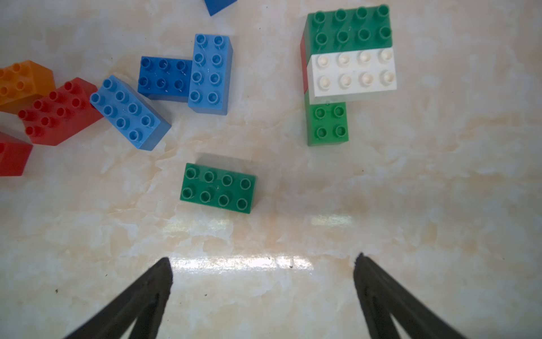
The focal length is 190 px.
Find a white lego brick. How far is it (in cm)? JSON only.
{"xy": [343, 74], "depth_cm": 15.3}
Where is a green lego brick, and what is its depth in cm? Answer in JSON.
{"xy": [215, 187], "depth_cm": 17.0}
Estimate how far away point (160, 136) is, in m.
0.191
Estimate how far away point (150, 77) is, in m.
0.180
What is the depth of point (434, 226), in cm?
18.3
